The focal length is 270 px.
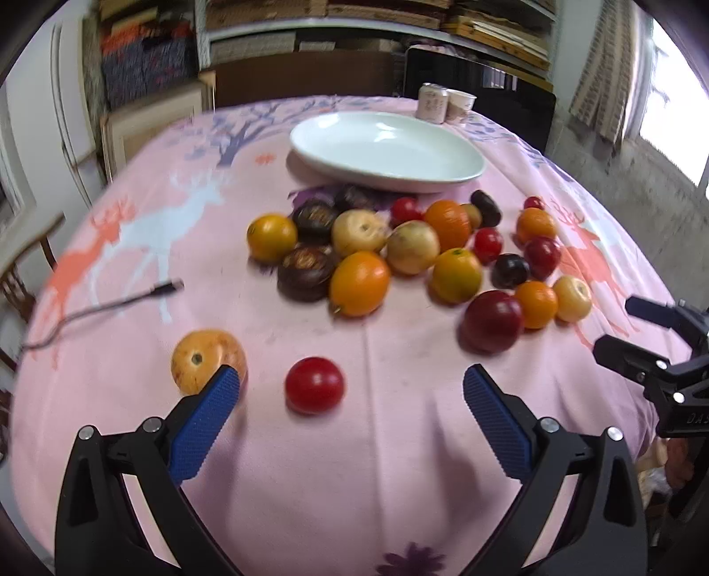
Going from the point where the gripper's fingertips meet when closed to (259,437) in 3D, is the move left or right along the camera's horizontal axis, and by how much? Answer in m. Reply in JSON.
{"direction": "left", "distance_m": 0.047}

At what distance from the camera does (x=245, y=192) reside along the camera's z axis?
27.2 centimetres

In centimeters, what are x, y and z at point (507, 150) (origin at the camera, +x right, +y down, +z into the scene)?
(31.0, -27.9, 41.9)

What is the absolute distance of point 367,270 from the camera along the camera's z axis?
6.41 inches

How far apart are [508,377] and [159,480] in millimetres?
184

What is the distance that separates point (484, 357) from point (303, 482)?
5.20 inches

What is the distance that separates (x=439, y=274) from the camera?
0.586 feet

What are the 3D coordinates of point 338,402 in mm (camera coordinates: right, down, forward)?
(-6, 56, 130)

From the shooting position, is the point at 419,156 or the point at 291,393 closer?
the point at 291,393

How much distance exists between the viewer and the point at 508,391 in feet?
0.470

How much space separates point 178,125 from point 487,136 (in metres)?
0.737

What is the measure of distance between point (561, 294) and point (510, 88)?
2.567 metres

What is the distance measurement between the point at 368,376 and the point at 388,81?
135.0cm

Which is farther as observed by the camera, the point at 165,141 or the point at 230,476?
the point at 165,141

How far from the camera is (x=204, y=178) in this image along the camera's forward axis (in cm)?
29.4

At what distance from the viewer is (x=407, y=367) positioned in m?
0.156

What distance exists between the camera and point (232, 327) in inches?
6.53

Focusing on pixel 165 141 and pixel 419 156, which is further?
pixel 165 141

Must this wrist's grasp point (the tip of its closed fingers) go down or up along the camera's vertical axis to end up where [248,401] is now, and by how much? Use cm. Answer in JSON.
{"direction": "down", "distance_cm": 2.6}

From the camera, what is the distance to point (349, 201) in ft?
0.722

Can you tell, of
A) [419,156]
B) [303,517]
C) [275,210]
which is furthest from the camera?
[419,156]

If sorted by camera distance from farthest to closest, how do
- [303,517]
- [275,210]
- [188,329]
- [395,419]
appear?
[275,210], [188,329], [395,419], [303,517]

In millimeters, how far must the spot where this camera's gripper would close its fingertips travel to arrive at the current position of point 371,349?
35

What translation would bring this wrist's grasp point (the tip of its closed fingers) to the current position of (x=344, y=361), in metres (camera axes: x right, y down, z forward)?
(-0.003, 0.006, 0.026)

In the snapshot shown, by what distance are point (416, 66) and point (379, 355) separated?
134.63 inches

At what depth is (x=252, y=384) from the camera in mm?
143

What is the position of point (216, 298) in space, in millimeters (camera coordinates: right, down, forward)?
(-96, 5, 180)
